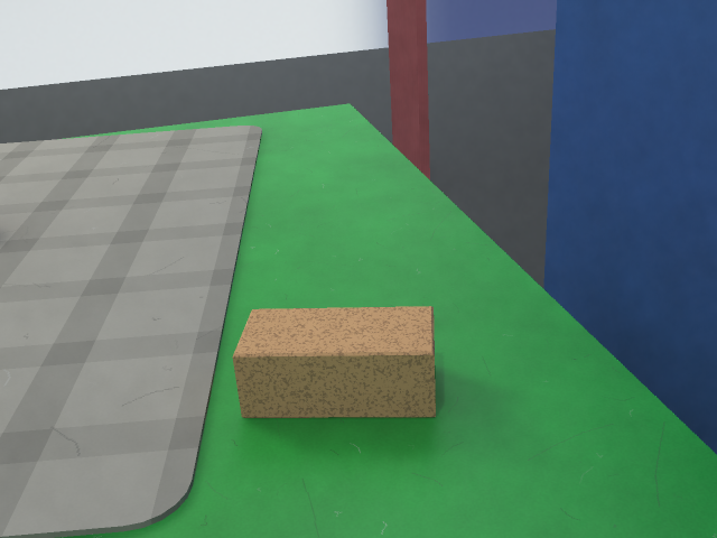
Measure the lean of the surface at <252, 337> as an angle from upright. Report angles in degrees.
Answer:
90°
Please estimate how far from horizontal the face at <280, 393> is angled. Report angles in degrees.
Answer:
90°
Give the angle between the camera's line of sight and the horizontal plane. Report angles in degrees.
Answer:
26°
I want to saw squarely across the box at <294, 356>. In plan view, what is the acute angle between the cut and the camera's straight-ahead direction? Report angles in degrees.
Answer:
4°
